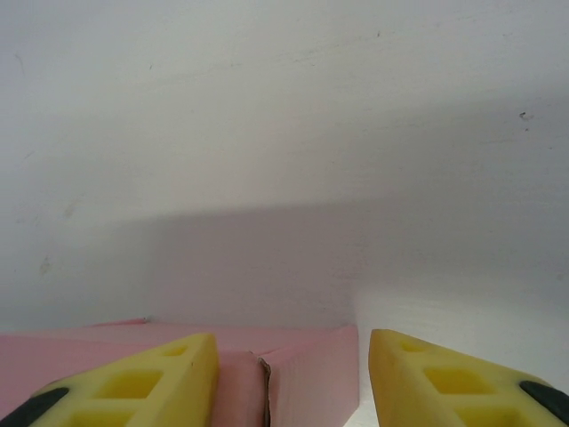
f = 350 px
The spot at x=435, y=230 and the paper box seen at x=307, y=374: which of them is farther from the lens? spot at x=435, y=230
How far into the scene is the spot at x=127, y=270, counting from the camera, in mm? 257
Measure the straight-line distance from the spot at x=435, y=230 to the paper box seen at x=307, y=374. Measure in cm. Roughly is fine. 10
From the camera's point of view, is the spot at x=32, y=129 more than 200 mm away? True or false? True
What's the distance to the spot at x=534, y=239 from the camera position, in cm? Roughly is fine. 16
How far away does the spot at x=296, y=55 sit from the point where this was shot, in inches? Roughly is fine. 9
